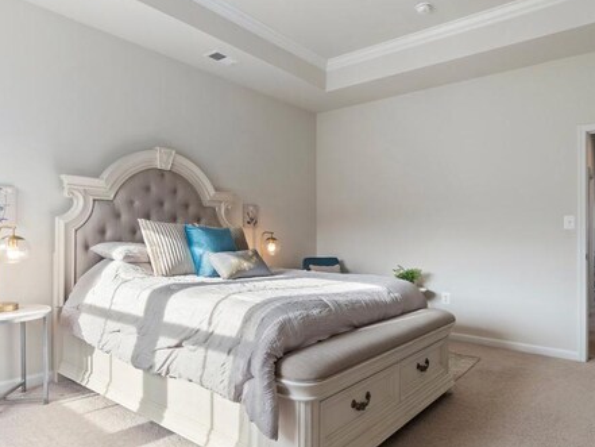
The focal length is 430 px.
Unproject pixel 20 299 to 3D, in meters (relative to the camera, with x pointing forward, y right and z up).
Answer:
(2.96, -1.86, -0.51)

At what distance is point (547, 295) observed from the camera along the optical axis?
12.1ft

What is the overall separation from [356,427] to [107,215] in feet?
7.94

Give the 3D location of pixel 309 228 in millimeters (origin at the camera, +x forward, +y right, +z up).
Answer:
(5299, 156, -72)

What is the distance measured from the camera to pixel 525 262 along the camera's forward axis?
382cm

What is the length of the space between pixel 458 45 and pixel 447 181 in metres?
1.27

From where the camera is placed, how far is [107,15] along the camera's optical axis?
10.4ft

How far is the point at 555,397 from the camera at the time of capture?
2657mm

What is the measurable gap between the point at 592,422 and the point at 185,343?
228cm

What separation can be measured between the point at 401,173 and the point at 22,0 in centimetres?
350

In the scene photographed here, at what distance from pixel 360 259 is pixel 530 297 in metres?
1.84

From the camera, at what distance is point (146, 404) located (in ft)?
7.70

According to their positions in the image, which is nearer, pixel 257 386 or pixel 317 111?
pixel 257 386

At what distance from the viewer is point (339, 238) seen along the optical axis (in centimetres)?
517

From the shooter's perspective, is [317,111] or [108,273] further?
[317,111]

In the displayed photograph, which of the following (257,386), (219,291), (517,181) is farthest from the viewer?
(517,181)

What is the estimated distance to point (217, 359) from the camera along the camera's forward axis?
1862 millimetres

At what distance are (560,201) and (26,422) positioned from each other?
4180 mm

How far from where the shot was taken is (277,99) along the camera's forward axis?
16.0 feet

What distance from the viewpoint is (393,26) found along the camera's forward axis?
3.76m

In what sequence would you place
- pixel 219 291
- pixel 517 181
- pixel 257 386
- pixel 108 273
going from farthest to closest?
pixel 517 181 > pixel 108 273 > pixel 219 291 > pixel 257 386

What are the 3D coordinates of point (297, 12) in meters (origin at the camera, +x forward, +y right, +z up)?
(3.57, 0.01, 1.69)

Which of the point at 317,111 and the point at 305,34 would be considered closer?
the point at 305,34
